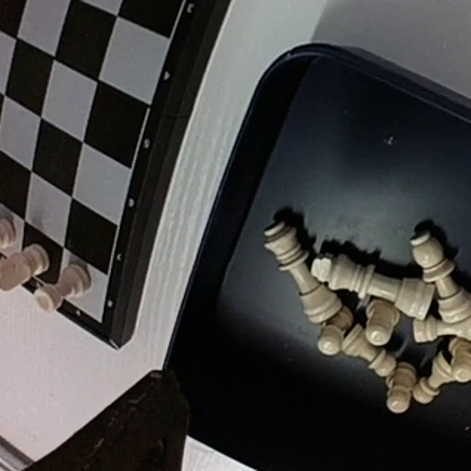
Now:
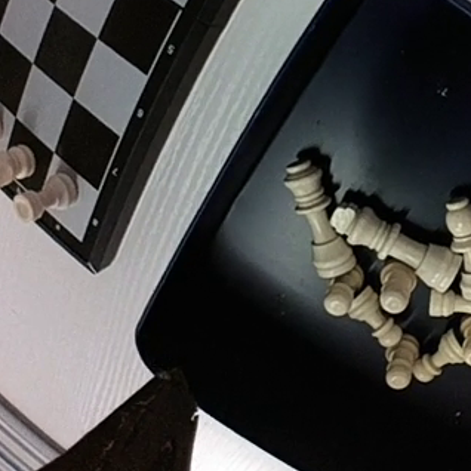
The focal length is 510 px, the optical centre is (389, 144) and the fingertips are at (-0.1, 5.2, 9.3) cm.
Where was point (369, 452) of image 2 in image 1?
out of view
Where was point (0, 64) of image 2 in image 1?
[3, 175]
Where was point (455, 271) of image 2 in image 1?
[429, 299]
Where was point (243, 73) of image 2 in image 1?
[214, 154]
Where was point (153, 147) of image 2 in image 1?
[148, 230]
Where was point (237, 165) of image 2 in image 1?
[218, 235]
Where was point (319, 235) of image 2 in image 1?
[304, 286]
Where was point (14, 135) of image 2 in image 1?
[25, 236]
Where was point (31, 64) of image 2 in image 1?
[30, 172]
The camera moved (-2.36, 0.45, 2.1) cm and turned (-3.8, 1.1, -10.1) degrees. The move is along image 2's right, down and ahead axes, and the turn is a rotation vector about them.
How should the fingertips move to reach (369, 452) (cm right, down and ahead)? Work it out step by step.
Match in image 1: out of view, so can't triangulate
Depth by eye ≈ 20.4 cm
Right of the camera ≈ -0.9 cm
Down from the camera ≈ 14.1 cm
From the fingertips = (right, down, depth) - fingertips = (-0.9, 14.1, 20.4) - (-0.1, 5.2, 9.3) = (-0.8, 8.9, 11.1) cm
Between the fingers? no
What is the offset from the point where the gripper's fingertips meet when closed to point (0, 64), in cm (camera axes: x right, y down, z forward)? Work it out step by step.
Match in image 1: (3, 175)
Lens distortion: too large to triangulate
Depth by eye ≈ 20.4 cm
Right of the camera ≈ -19.7 cm
Down from the camera ≈ -4.0 cm
From the fingertips = (right, down, depth) - fingertips = (-19.7, -4.0, 20.4) - (-0.1, 5.2, 9.3) = (-19.6, -9.2, 11.1) cm
Between the fingers? no
